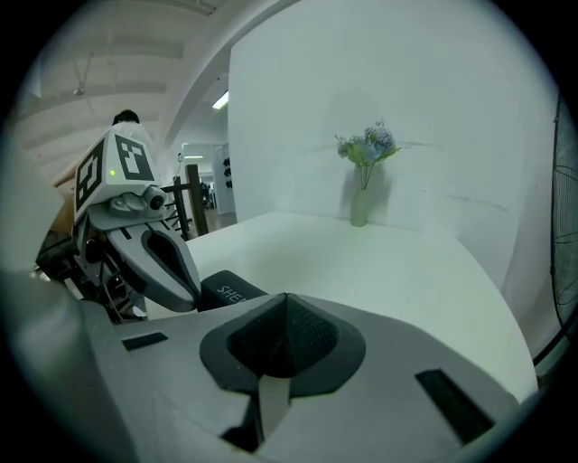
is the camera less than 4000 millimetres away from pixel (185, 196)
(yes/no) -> Yes
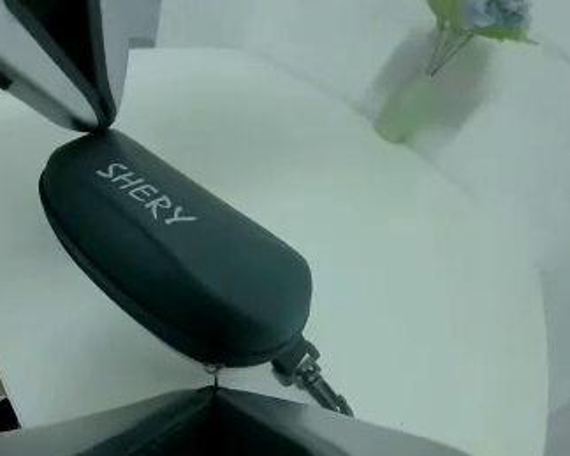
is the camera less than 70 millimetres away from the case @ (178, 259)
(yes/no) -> No
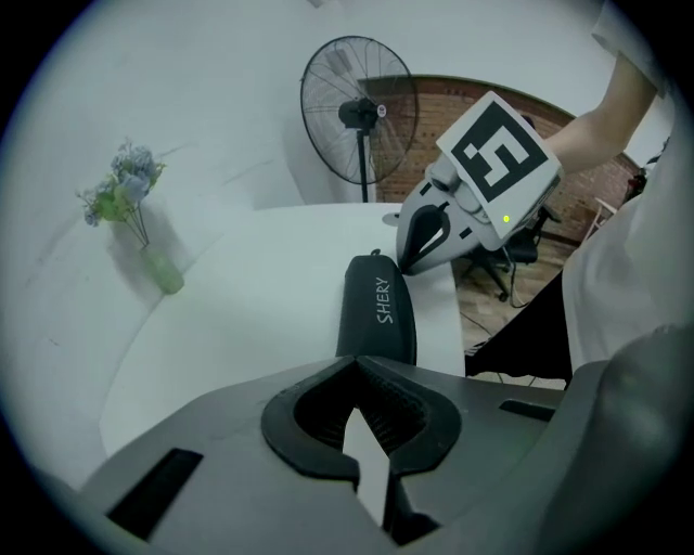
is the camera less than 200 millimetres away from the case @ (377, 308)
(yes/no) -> Yes
